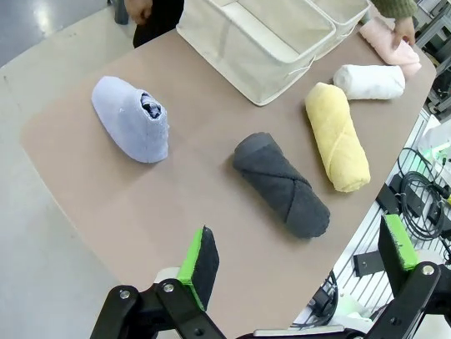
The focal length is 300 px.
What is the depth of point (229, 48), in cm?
56.9
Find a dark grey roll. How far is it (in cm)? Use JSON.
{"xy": [260, 161], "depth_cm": 49.8}
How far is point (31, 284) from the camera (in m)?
0.898
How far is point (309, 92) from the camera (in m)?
0.645
